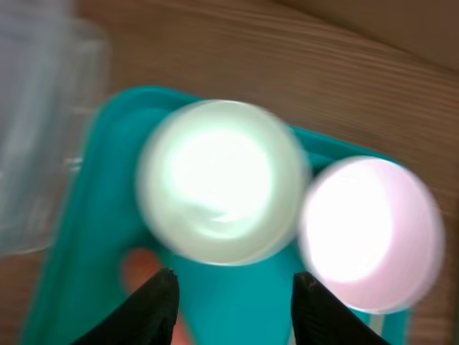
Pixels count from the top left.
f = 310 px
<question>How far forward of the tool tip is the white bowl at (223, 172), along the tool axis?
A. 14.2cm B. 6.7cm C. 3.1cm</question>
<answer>A. 14.2cm</answer>
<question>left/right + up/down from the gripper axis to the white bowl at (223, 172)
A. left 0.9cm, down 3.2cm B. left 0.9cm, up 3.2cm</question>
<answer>A. left 0.9cm, down 3.2cm</answer>
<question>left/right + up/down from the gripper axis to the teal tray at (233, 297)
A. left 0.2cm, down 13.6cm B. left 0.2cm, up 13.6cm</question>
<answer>A. left 0.2cm, down 13.6cm</answer>
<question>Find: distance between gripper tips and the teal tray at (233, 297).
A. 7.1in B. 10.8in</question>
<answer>A. 7.1in</answer>
